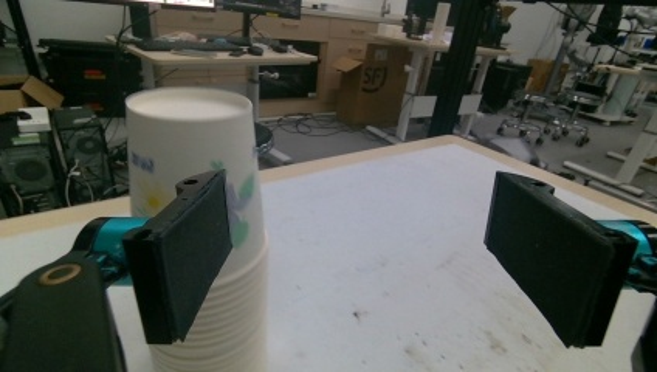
Question: Estimate how far the spot at pixel (344, 148) lies from the spot at pixel (28, 39) in the physical scene.
Answer: around 2.08 m

Question: Is the spot at pixel (344, 148) in front of the spot at pixel (490, 120), as seen from the camera?
Answer: yes

Question: checking depth order, the spot at pixel (318, 104) or the spot at pixel (507, 152) nearer the camera?
Answer: the spot at pixel (507, 152)

Question: How far is it from the spot at pixel (490, 120) over to the spot at pixel (318, 104)?
Answer: around 1.83 m

Question: What's the straight distance from the spot at pixel (572, 87) over to the spot at pixel (507, 152)?
Answer: around 2.52 m

